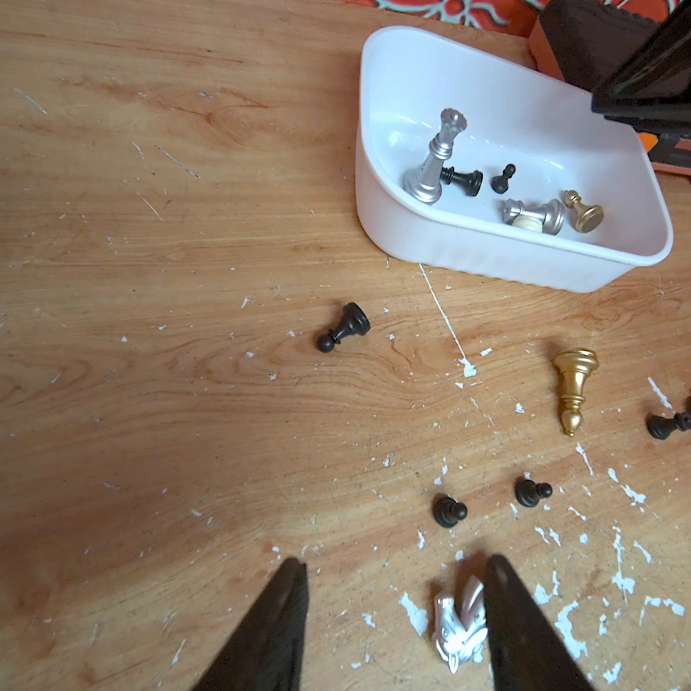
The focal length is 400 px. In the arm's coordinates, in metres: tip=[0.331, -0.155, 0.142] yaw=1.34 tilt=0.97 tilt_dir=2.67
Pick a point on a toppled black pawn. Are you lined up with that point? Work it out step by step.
Toppled black pawn: pixel (352, 325)
Going straight down, the gripper lands at: (313, 569)
Gap right in the image ≈ 0.011 m
Gap up in the image ≈ 0.124 m
Image right, in the arm's axes = (cos(yaw), sin(yaw)) = (cos(1.34), sin(1.34)) = (0.229, 0.973)
Image up, in the arm's axes = (-sin(yaw), cos(yaw)) = (-0.973, 0.229)
Move = gap right × image right + gap up × image up = 0.011 × (0.229, 0.973) + 0.124 × (-0.973, 0.229) = (-0.118, 0.039) m
New position = tip + move = (0.331, -0.155) + (-0.118, 0.039) = (0.213, -0.116) m
Distance to move = √((-0.118)² + 0.039²) = 0.124 m
Lined up (within 0.02 m)? 0.124 ≥ 0.02, so no
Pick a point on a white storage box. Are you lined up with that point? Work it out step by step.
White storage box: pixel (532, 123)
Going straight down, the gripper lands at: (313, 569)
Gap right in the image ≈ 0.159 m
Gap up in the image ≈ 0.326 m
Image right, in the arm's axes = (cos(yaw), sin(yaw)) = (cos(1.34), sin(1.34)) = (0.229, 0.973)
Image up, in the arm's axes = (-sin(yaw), cos(yaw)) = (-0.973, 0.229)
Move = gap right × image right + gap up × image up = 0.159 × (0.229, 0.973) + 0.326 × (-0.973, 0.229) = (-0.281, 0.229) m
New position = tip + move = (0.331, -0.155) + (-0.281, 0.229) = (0.050, 0.074) m
Distance to move = √((-0.281)² + 0.229²) = 0.362 m
Lined up (within 0.02 m)? 0.362 ≥ 0.02, so no
